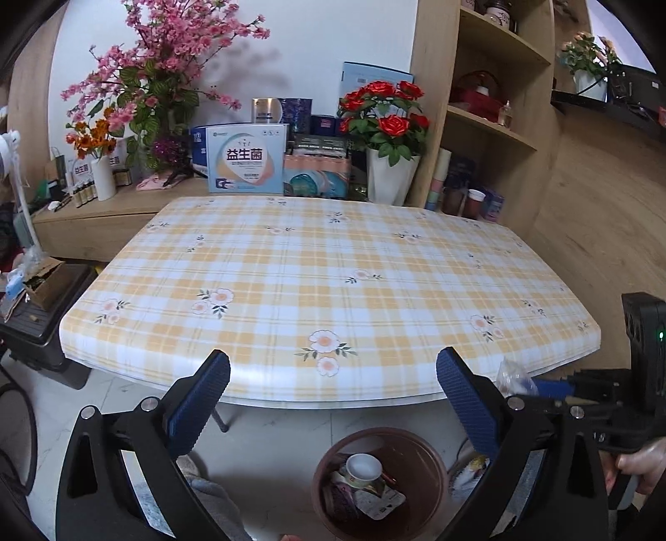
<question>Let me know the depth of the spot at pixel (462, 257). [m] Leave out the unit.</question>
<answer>0.556</answer>
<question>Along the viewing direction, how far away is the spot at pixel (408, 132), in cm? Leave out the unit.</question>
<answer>64.4</answer>
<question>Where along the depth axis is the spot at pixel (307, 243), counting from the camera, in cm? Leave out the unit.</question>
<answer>51.7</answer>
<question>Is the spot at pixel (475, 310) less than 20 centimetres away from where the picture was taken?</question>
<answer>no</answer>
